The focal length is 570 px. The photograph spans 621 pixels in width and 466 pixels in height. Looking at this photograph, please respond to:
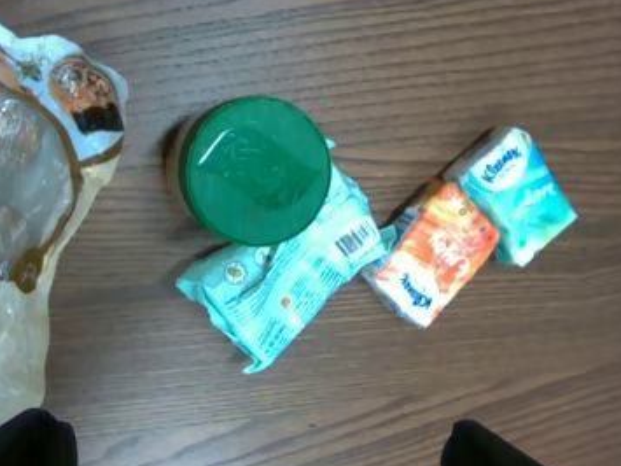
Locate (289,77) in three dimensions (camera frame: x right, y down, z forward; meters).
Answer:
(-0.013, -0.089, 0.329)

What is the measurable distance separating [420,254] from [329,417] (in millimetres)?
121

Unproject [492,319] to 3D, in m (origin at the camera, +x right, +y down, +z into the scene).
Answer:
(0.122, 0.059, 0.400)

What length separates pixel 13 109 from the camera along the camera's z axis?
0.256 meters

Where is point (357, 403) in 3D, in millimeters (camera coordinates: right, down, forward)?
(30, 112, 375)

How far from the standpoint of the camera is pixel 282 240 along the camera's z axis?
253mm

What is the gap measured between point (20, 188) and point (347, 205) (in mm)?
175

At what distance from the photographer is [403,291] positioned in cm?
34.6

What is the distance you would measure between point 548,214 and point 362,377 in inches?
6.07

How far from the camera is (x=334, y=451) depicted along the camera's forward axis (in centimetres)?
37.5

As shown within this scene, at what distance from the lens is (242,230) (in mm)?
246

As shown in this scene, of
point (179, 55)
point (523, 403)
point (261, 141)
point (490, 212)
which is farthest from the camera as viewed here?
point (523, 403)

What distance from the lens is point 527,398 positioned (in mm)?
420

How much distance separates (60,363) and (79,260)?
61 mm

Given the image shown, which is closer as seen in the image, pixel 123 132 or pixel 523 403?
pixel 123 132

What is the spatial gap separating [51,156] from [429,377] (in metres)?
0.275

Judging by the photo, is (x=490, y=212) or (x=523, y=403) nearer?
(x=490, y=212)

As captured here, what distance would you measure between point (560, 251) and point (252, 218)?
0.256 meters

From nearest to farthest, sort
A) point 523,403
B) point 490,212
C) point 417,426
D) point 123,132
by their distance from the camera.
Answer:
point 123,132
point 490,212
point 417,426
point 523,403

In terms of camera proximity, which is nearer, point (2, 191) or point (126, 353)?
point (2, 191)

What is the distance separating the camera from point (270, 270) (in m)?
0.304

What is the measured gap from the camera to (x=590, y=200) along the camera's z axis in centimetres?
41.2

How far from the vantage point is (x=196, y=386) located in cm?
33.7
